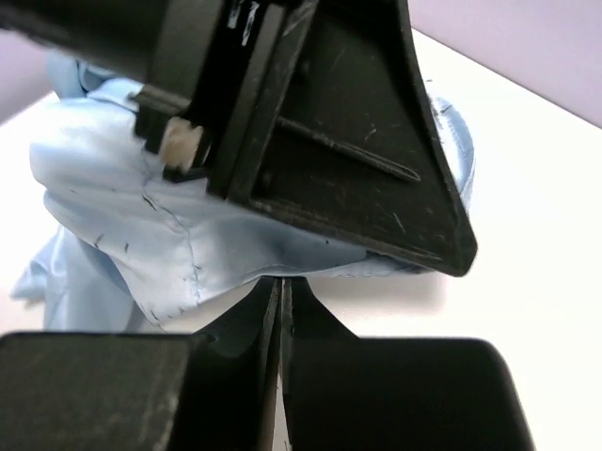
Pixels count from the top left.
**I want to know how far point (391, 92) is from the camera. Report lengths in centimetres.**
about 10.3 cm

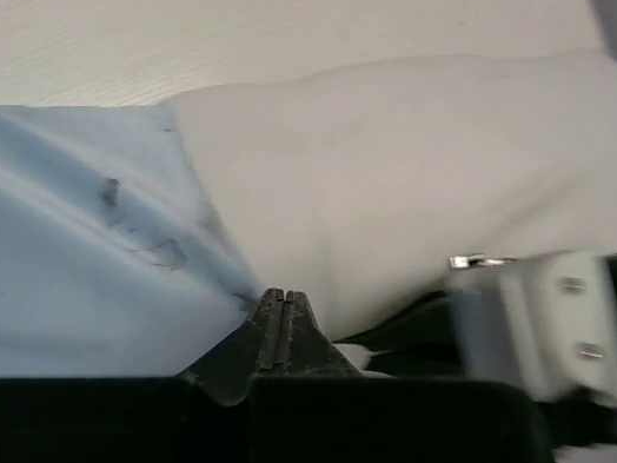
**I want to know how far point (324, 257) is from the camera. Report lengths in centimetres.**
about 37.9 cm

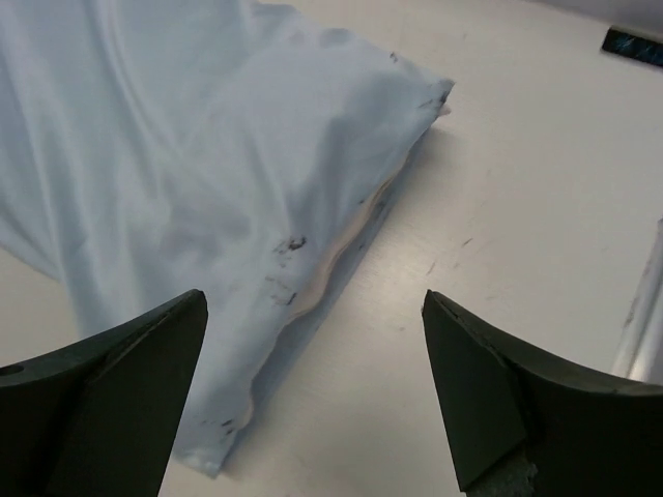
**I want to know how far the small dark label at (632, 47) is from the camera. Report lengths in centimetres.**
about 43.3 cm

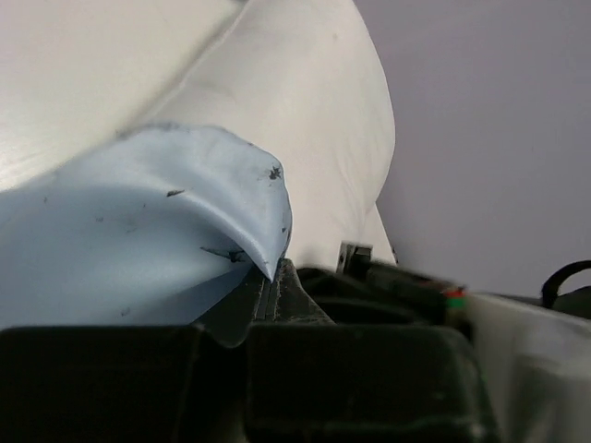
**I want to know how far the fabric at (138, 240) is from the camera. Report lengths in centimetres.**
about 15.6 cm

